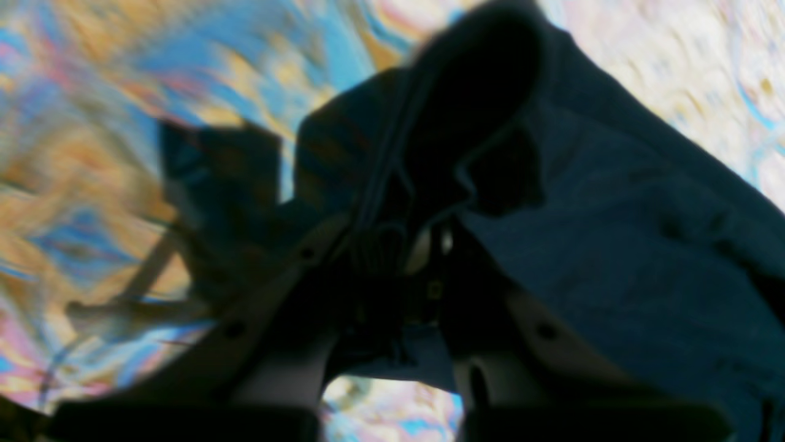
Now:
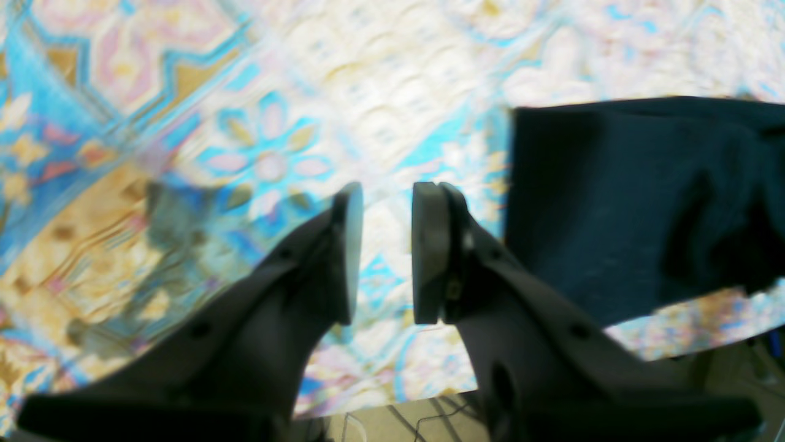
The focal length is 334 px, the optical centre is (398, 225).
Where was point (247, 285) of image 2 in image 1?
on the gripper
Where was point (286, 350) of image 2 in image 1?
on the gripper
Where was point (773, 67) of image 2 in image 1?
out of view
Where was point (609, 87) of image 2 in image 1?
out of view
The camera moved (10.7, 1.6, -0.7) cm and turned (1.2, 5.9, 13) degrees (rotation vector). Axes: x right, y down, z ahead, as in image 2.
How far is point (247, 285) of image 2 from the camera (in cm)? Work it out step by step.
Same point in image 1: it moves with the camera, so can't triangulate
Depth ~ 7.5 cm
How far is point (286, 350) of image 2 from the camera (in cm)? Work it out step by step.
Same point in image 1: it moves with the camera, so can't triangulate
Depth ~ 7.9 cm
